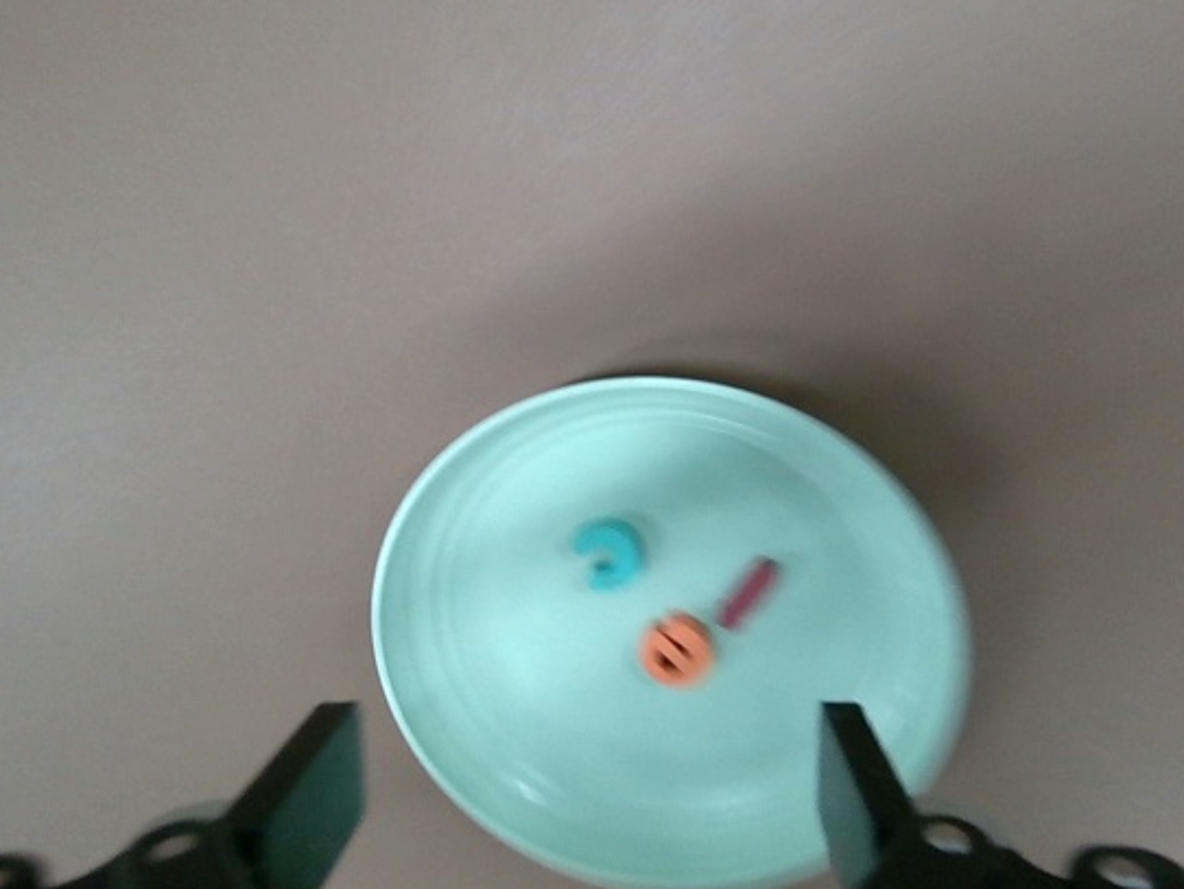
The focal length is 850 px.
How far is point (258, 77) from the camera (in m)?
0.27
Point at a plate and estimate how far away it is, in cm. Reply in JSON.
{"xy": [486, 726], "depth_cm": 31.3}
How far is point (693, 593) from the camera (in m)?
0.30
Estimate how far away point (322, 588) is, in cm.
31.9
